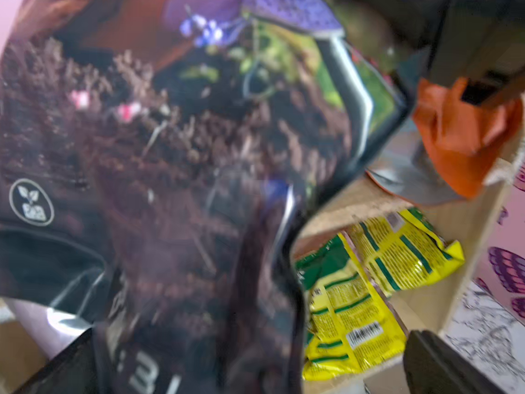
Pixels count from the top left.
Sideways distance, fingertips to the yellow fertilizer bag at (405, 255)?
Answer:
162 mm right
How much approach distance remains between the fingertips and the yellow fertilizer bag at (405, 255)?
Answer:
207 mm
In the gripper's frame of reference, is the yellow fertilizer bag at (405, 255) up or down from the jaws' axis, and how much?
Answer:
148 mm down
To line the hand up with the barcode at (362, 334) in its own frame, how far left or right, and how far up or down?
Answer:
108 mm right; 203 mm down
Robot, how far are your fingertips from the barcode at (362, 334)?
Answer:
278 mm
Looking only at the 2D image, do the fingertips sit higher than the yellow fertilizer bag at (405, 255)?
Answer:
no
